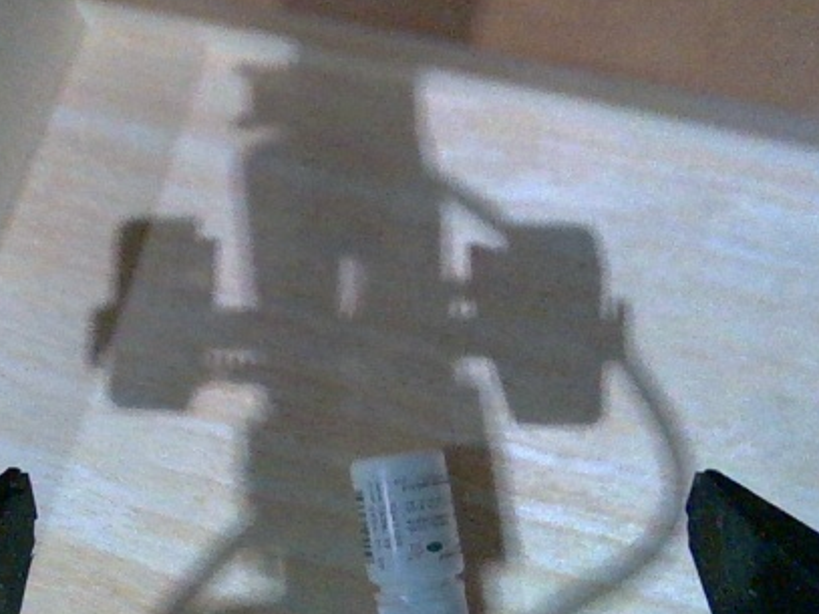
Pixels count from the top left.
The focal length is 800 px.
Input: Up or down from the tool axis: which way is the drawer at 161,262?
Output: The gripper should go down.
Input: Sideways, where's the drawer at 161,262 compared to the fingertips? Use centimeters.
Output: Just about 5.5 cm to the left.
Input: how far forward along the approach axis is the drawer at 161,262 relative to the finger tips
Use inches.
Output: 7.4 in from the fingertips.
